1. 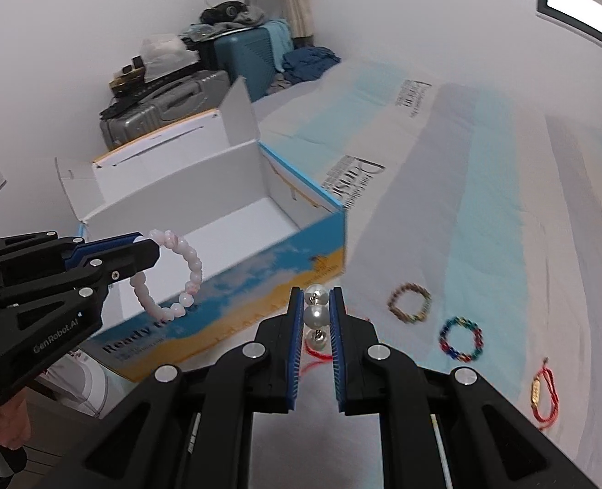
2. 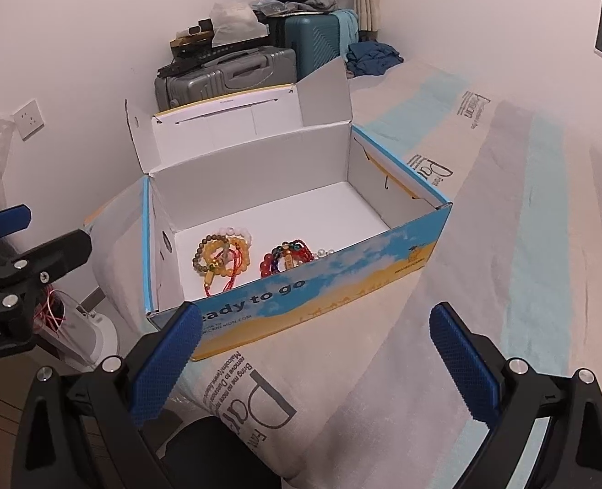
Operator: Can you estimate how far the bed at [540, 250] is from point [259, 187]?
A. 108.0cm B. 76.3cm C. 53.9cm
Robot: C. 53.9cm
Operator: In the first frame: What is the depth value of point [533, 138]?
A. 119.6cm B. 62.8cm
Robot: B. 62.8cm
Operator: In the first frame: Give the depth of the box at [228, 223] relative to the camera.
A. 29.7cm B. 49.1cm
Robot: B. 49.1cm
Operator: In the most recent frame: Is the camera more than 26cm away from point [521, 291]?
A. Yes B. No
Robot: A. Yes
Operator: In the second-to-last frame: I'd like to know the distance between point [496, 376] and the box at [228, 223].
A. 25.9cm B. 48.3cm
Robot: B. 48.3cm
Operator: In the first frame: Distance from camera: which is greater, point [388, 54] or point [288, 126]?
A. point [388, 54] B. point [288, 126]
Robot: A. point [388, 54]
